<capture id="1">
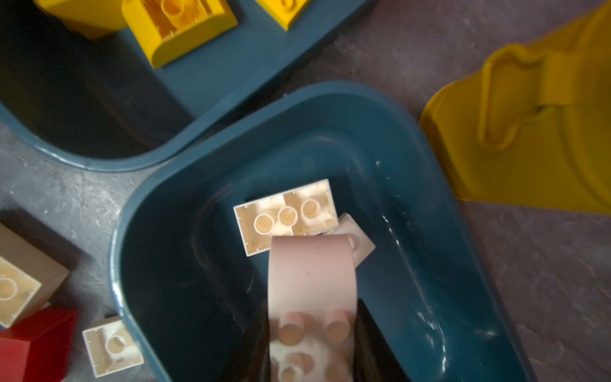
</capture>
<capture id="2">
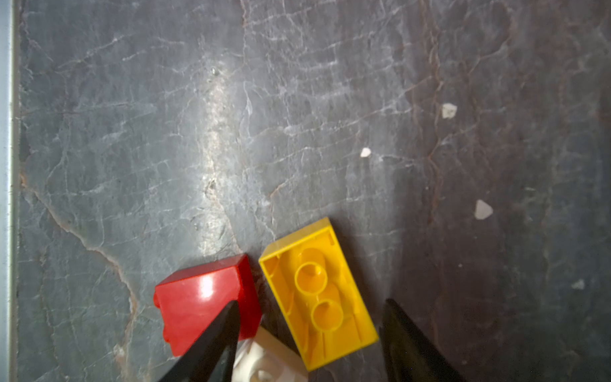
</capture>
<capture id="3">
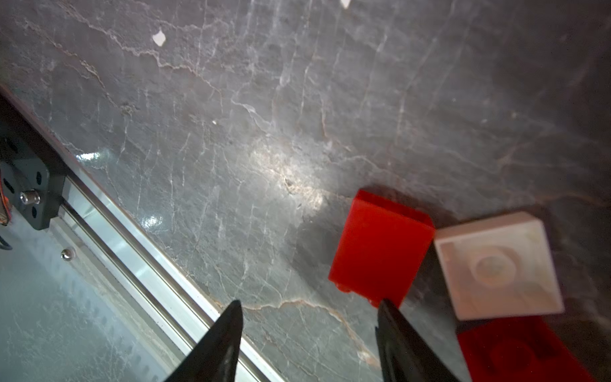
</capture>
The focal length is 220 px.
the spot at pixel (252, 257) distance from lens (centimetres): 13.4
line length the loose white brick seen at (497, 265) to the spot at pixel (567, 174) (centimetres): 3.8
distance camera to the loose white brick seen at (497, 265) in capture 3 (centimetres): 8.0
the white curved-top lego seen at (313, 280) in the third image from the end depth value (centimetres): 8.2
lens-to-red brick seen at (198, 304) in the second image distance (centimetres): 10.1
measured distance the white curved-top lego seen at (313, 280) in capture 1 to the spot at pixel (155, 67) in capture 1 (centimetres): 16.2
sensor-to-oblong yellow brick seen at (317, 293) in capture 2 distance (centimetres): 9.1
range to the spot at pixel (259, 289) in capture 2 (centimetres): 11.5
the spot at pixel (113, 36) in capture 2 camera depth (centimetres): 10.9
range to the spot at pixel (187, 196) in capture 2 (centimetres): 11.3
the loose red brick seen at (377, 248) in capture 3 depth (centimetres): 9.0
